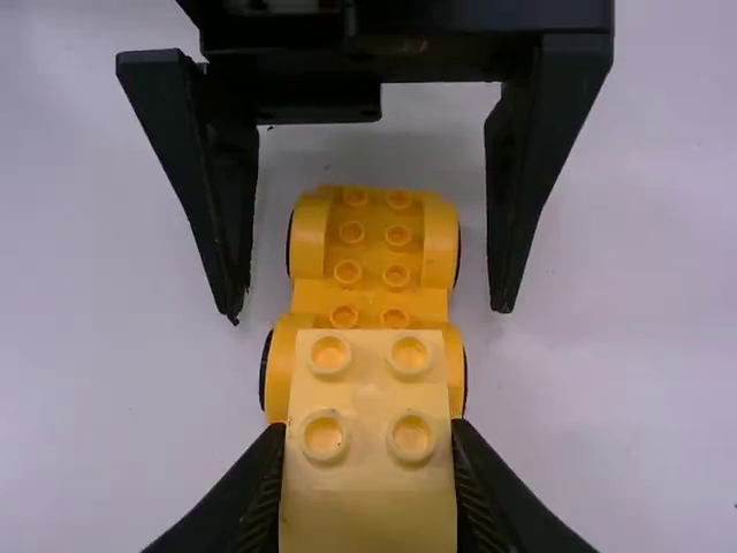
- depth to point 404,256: 15.6 cm.
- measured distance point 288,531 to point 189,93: 10.9 cm.
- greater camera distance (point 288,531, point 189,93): Point 189,93.
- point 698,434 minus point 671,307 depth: -2.3 cm.
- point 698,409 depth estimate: 15.4 cm.
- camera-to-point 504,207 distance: 14.8 cm.
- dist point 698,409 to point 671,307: 3.9 cm.
